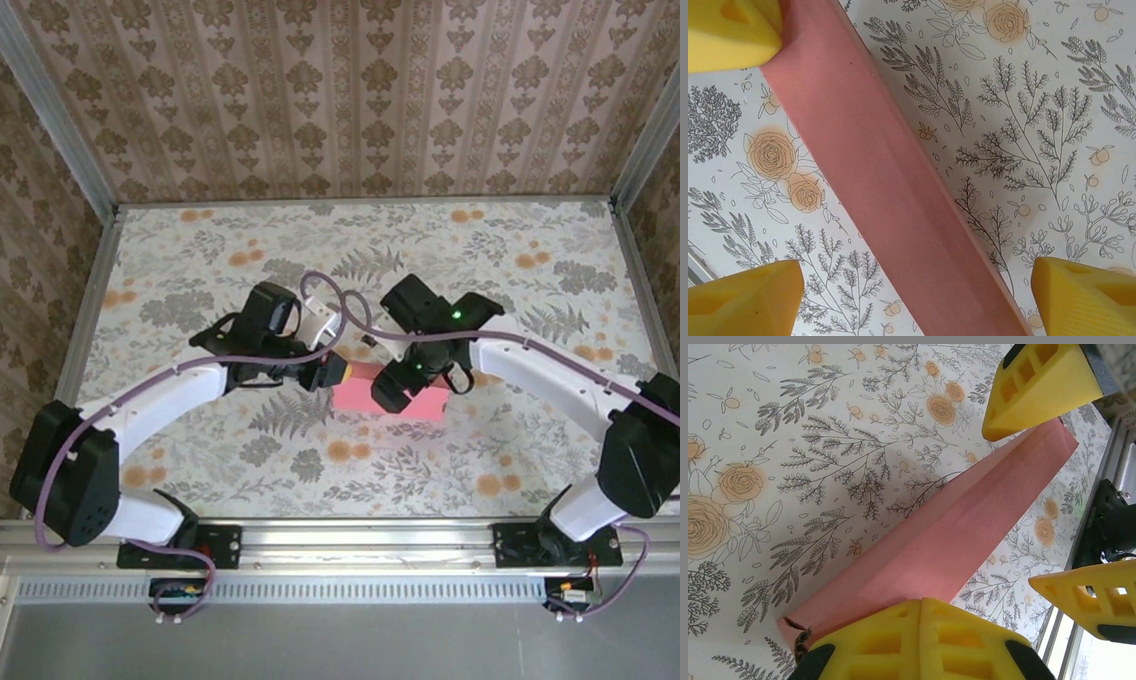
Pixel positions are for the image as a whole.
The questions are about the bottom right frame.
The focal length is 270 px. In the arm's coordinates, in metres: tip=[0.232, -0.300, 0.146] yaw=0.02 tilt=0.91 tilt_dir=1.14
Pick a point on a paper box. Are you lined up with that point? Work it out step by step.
Paper box: pixel (954, 526)
Spot straight below the gripper: (834, 610)
Error right in the picture ~ 0.019 m
Error up in the picture ~ 0.034 m
Picture right, in the arm's axes = (cos(yaw), sin(yaw)) = (cos(0.02), sin(0.02)) = (1.000, 0.020)
Picture up, in the arm's axes = (-sin(yaw), cos(yaw)) = (-0.020, 1.000)
Move = error right * picture right + error up * picture up = 0.019 * (1.000, 0.020) + 0.034 * (-0.020, 1.000) = (0.018, 0.034) m
Target = tip + move = (0.232, -0.300) + (0.018, 0.034) = (0.250, -0.266) m
Length of the move = sqrt(0.018**2 + 0.034**2) = 0.038 m
Lined up (within 0.02 m)? 0.038 >= 0.02, so no
